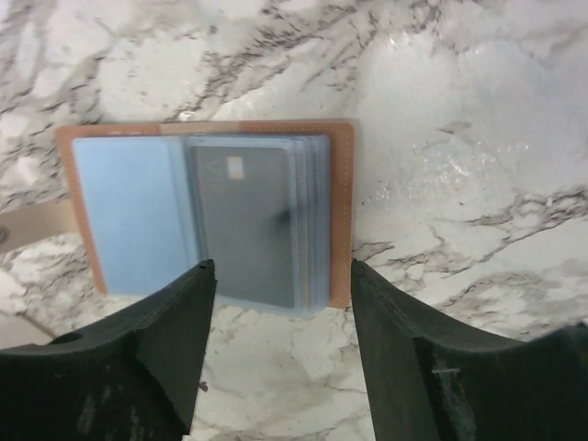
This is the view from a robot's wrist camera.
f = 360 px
the tan card holder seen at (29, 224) left/right from fingers (centimetres; use signs: + is right): -16.6
fingers to the tan card holder forward along the tool axis (centimetres): 6.7
